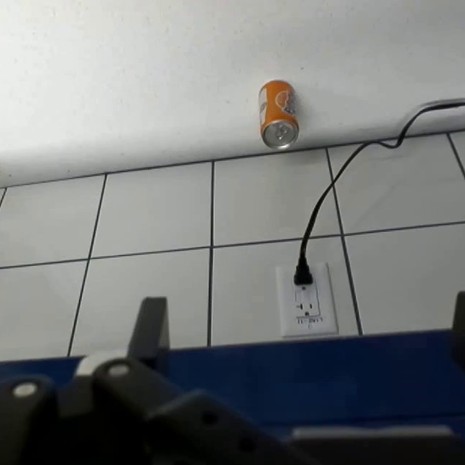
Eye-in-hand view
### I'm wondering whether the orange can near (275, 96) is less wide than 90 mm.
Yes

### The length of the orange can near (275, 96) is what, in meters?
About 0.106 m

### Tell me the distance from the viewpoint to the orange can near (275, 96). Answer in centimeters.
About 80.0 cm

